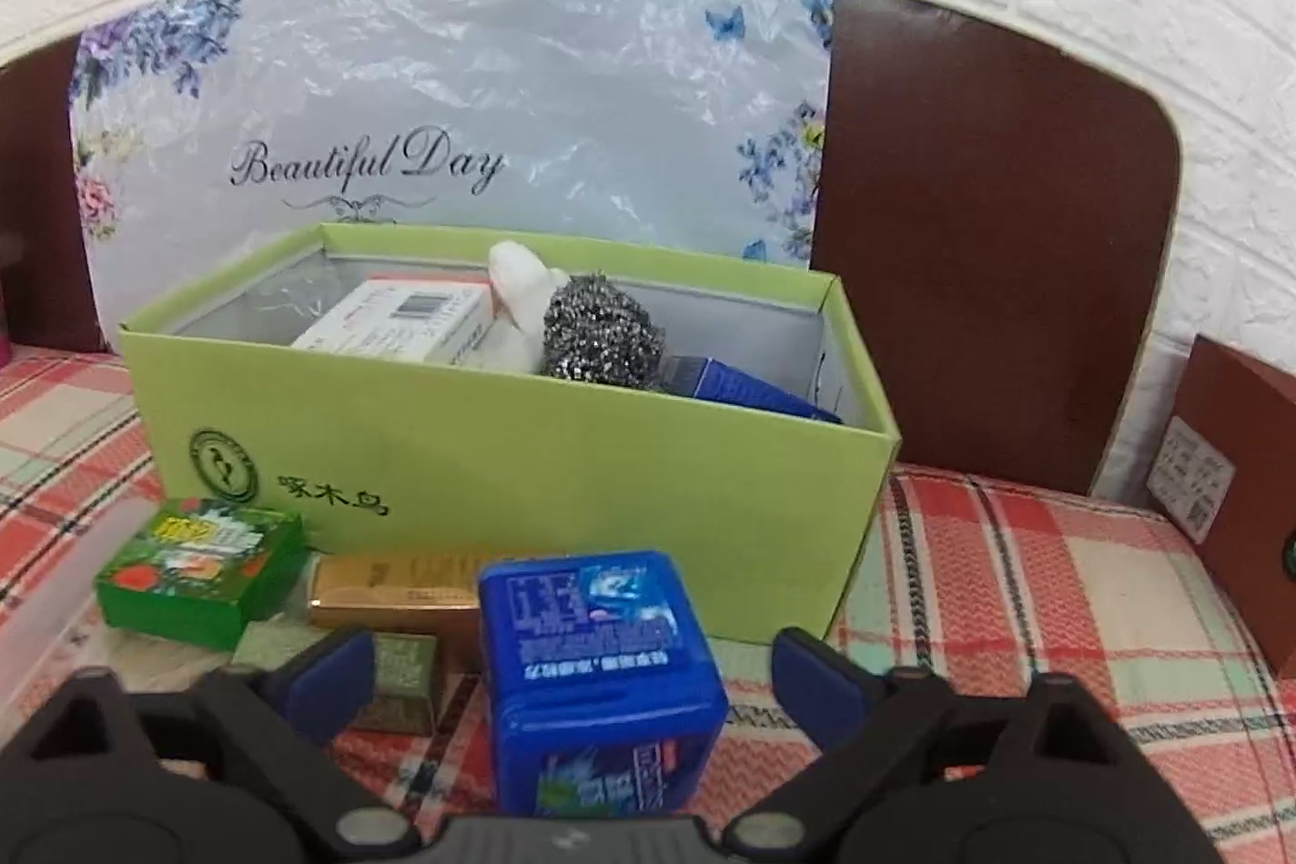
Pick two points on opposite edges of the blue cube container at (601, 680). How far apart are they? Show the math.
Physical size ~ 5.3 cm
Edge pixels: (487, 694), (720, 677)
Size in the image = sqrt((720 - 487)**2 + (694 - 677)**2) = 234 px
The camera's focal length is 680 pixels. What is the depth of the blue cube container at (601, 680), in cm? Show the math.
Distance from the camera = focal length * physical size / size in the image = 680 * 5.3 / 234 = 15.4 cm
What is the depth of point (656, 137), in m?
0.29
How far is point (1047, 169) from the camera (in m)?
0.25
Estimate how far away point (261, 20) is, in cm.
28.8
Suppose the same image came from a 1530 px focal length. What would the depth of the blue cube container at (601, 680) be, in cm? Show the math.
Distance from the camera = focal length * physical size / size in the image = 1530 * 5.3 / 234 = 34.7 cm
